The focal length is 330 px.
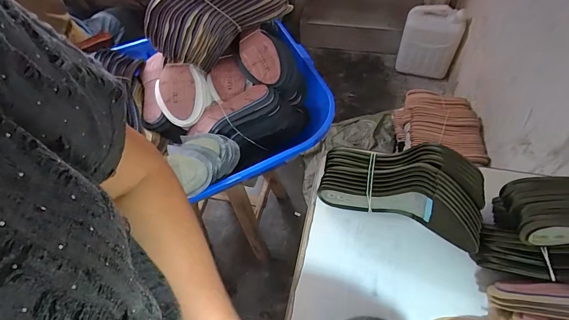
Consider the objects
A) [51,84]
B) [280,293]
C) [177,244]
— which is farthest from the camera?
[280,293]

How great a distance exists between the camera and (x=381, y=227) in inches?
21.45

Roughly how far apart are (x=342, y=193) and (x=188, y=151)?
0.991ft

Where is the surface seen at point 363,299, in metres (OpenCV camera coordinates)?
(0.121, 0.214, 0.505)

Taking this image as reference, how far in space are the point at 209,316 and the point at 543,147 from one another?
0.922 meters

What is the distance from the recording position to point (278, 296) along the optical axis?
1.268 m

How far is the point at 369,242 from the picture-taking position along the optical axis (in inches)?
21.09

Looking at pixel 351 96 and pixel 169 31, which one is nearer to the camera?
pixel 169 31

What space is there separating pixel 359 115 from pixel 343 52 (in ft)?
1.725

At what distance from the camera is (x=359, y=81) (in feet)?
5.658

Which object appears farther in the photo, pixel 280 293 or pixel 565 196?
pixel 280 293

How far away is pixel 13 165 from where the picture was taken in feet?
0.500

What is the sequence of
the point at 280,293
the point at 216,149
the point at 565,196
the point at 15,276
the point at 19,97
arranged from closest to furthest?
1. the point at 15,276
2. the point at 19,97
3. the point at 565,196
4. the point at 216,149
5. the point at 280,293

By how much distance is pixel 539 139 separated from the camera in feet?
2.860

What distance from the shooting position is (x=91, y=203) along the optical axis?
18.0 centimetres

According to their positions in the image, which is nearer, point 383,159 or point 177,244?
point 177,244

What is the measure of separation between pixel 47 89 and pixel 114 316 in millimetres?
140

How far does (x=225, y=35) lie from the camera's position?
29.28 inches

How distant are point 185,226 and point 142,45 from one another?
709 millimetres

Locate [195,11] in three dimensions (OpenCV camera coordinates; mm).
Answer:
(-189, -314, 696)

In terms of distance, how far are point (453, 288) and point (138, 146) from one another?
484 millimetres

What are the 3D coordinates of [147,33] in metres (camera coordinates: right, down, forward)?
(-0.312, -0.289, 0.748)

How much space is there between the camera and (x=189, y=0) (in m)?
0.689
